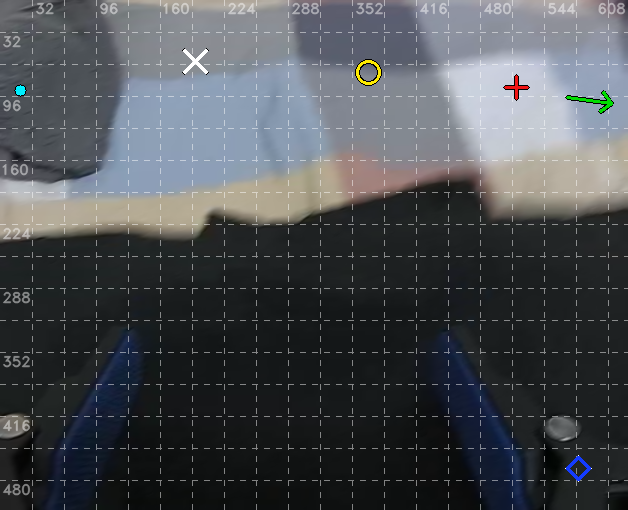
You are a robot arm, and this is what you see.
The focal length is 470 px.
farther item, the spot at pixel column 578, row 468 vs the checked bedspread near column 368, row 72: The checked bedspread near column 368, row 72.
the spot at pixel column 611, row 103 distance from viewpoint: 20.7 in.
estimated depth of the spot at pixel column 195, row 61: 18.6 in.
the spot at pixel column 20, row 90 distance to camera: 13.1 in.
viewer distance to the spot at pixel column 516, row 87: 20.1 in.
